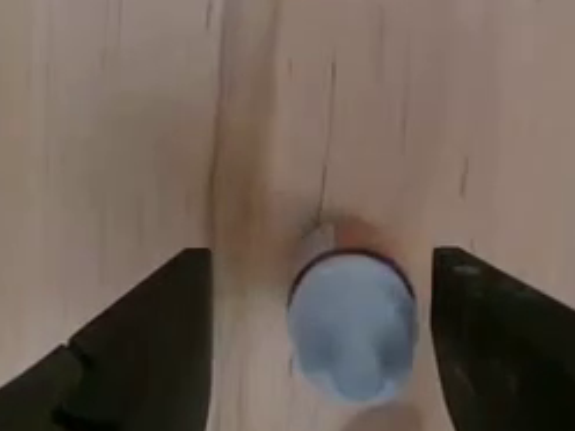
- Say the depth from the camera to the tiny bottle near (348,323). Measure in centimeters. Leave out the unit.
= 9.8
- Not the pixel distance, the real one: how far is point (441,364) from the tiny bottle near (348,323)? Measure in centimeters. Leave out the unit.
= 1.5
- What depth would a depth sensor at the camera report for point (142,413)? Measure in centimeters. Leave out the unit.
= 6.8
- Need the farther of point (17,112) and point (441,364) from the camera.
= point (17,112)
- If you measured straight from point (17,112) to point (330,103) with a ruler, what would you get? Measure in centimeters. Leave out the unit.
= 5.6
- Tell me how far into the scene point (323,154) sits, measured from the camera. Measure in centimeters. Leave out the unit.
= 13.1
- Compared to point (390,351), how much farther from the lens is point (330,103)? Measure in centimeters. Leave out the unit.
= 3.1
